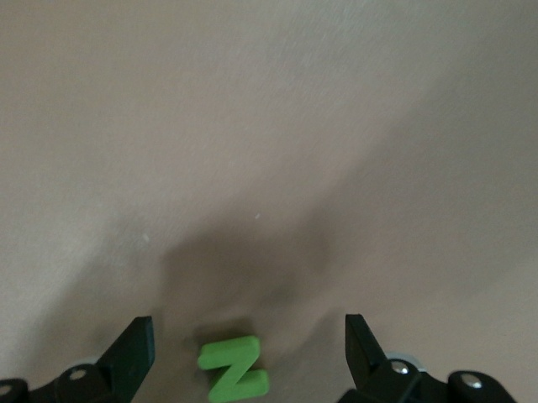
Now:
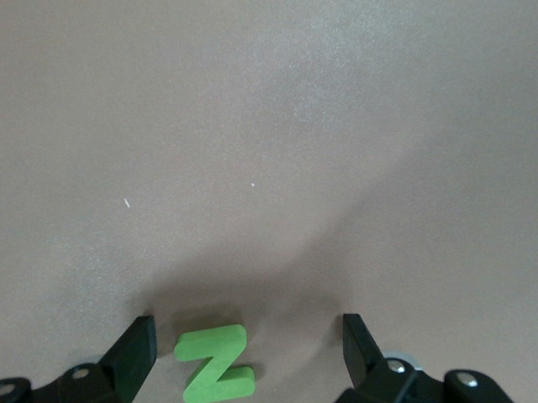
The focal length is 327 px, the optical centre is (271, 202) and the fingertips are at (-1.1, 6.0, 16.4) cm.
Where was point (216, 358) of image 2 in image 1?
[234, 366]
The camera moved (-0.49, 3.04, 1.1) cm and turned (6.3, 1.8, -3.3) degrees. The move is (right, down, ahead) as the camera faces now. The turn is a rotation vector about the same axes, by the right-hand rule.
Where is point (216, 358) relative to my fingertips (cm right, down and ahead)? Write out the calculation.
Match in image 1: (234, 366)
Lens distortion: small
With the camera's turn undone = (234, 366) rotated by (-6.3, -1.8, 3.3) degrees = (210, 412)
Disparity in y = 412 - 358 = 54 px
Pixels from centre = 412 - 202 = 210 px
Depth = (focal length · move down - pixels from centre · move ahead) / disparity = (327 · 3.04 - 210 · 1.1) / 54 = (994.08 - 231) / 54 = 763.08 / 54 = 14.1 cm
Right of the camera = (x - centre x) · depth / focal length = (216 - 271) · 14.1 / 327 = -2.4 cm
Down from the camera = (y - centre y) · depth / focal length = (358 - 202) · 14.1 / 327 = 6.7 cm
From the fingertips = (right, down, depth) - fingertips = (-2.4, 6.7, 14.1) - (-1.1, 6.0, 16.4) = (-1.3, 0.7, -2.3) cm
Would the fingertips close on that exact spot? yes
